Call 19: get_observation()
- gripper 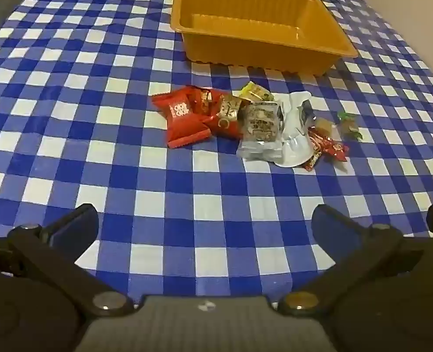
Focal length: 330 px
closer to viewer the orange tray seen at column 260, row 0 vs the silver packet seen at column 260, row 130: silver packet
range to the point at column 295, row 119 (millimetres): 380
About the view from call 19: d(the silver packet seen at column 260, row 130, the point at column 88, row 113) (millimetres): 200
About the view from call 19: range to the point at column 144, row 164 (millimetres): 331
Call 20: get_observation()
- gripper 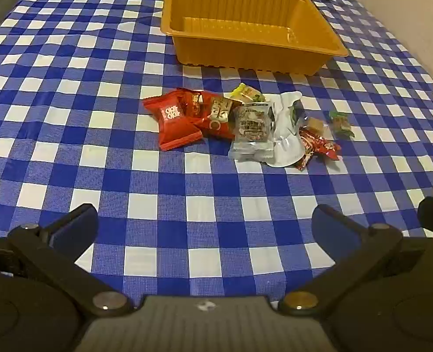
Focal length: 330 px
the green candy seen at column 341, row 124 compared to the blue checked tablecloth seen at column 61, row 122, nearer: blue checked tablecloth
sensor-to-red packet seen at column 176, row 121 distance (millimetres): 351
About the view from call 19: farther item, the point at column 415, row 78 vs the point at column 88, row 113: point at column 415, row 78
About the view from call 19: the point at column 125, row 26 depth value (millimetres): 482
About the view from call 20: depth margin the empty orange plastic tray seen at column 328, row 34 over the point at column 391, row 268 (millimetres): 384
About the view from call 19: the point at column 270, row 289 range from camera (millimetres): 272
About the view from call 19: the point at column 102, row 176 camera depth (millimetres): 311
